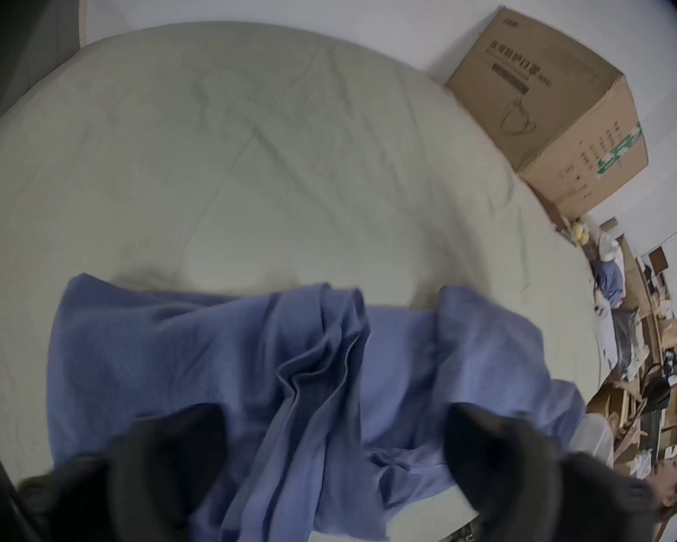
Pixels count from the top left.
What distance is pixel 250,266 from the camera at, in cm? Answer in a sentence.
The estimated depth of pixel 250,266 from the camera is 16.5 cm.
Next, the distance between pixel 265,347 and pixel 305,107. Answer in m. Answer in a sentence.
The vector from pixel 265,347 to pixel 305,107 has a length of 0.303 m.
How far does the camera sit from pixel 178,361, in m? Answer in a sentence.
Seen from the camera, pixel 178,361 lies at a depth of 0.115 m.
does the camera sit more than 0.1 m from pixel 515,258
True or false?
True.
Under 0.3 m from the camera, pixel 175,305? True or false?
True.
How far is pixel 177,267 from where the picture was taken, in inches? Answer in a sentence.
In camera coordinates, pixel 177,267 has a depth of 5.7 in.
